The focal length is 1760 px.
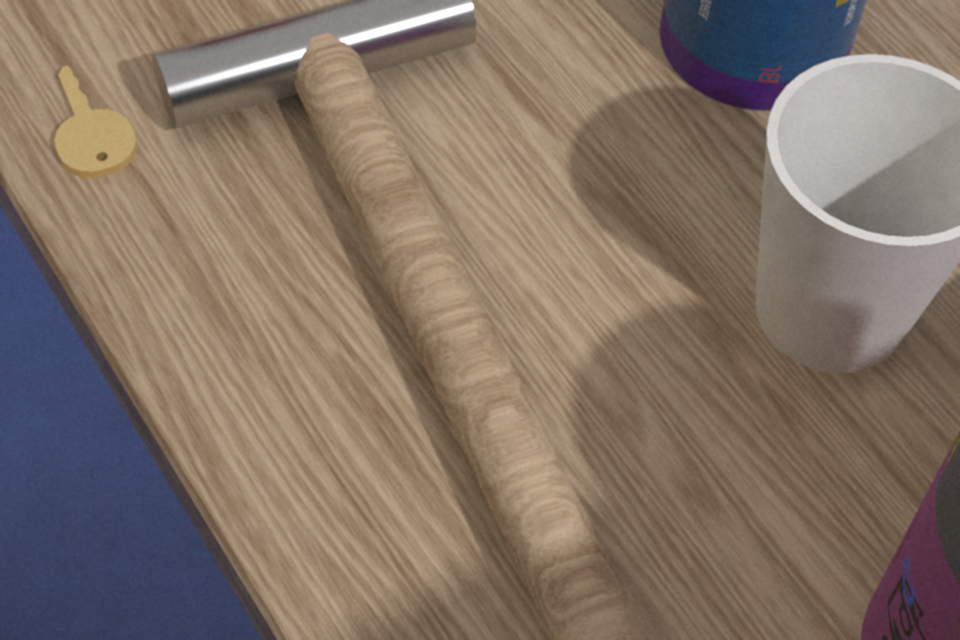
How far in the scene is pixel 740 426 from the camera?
55.0 cm

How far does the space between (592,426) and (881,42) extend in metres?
0.20

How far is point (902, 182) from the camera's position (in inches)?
21.79

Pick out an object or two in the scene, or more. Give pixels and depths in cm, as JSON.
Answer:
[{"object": "cup", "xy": [869, 179], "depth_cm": 55.9}]

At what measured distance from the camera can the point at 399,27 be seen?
60.7cm

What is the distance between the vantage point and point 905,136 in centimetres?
54.2

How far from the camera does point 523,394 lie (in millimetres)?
529

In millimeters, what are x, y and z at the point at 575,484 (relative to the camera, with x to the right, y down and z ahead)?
(29, 50, 536)

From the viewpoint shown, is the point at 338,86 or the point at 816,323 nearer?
the point at 816,323

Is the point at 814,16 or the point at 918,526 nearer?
the point at 918,526

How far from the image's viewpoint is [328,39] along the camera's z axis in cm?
59.9

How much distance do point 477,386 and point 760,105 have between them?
0.17 meters

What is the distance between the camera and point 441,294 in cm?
54.3

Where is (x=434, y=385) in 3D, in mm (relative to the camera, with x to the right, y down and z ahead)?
(-14, 20, 538)

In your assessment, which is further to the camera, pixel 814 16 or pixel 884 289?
pixel 814 16

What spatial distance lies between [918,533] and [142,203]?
11.10 inches

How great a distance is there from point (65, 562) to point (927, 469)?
106.2 cm

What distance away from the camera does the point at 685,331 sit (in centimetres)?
56.9
